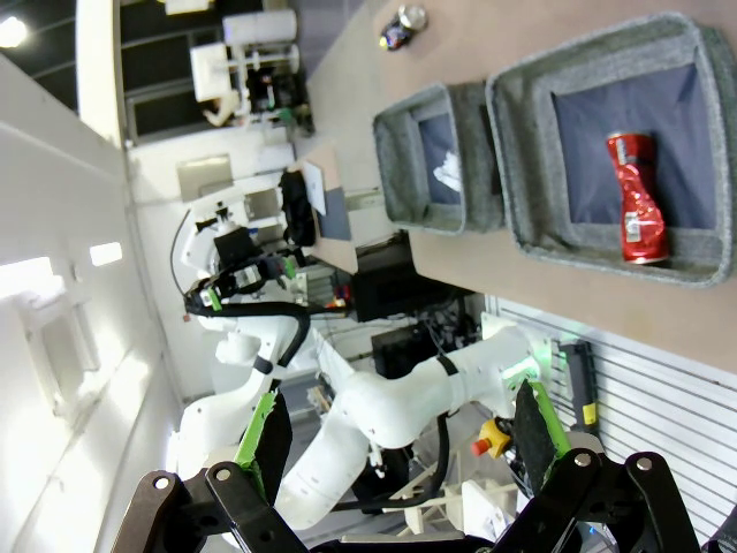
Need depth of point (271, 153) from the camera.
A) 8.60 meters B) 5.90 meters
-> B) 5.90 meters
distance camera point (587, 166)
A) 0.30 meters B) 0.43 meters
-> B) 0.43 meters
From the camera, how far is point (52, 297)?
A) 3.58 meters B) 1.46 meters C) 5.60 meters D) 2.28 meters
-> D) 2.28 meters
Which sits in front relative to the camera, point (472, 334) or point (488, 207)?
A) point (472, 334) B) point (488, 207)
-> B) point (488, 207)
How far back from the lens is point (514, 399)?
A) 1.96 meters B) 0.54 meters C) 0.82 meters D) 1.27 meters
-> C) 0.82 meters
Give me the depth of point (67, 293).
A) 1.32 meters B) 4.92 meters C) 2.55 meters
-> C) 2.55 meters
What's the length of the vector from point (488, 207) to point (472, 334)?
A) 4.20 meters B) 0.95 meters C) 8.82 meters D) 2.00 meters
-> D) 2.00 meters
